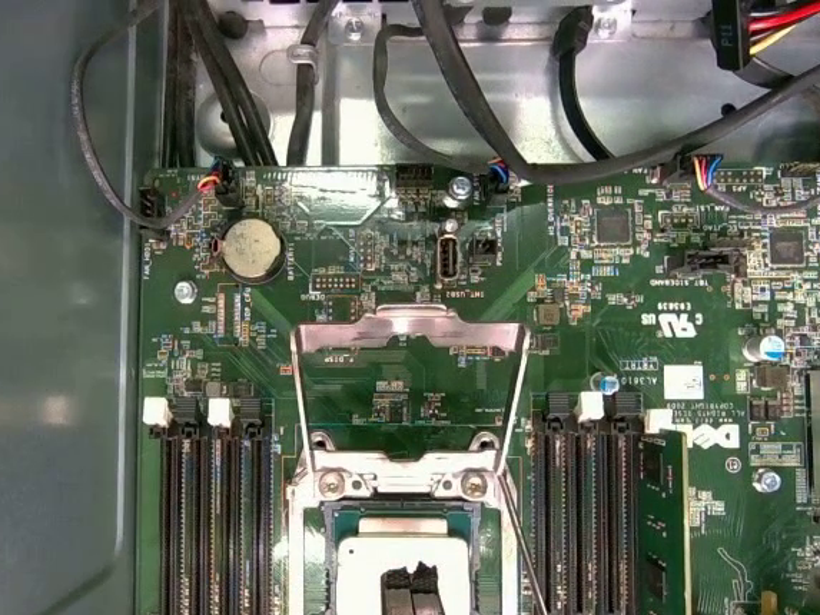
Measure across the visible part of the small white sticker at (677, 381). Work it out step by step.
Physical span ≈ 1.3 cm
Edge pixels: (663, 382), (703, 380)
Apparent span = √((703 - 663)² + (382 - 380)²) = 40 px
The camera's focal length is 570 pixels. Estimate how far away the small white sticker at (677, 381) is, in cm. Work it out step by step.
Depth = focal length × physical span / apparent span = 570 × 1.3 / 40 = 18.5 cm
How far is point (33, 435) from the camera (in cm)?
14.2
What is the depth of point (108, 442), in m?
0.181
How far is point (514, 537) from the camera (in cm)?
18.6
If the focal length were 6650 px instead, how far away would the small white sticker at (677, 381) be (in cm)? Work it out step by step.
Depth = focal length × physical span / apparent span = 6650 × 1.3 / 40 = 216.1 cm
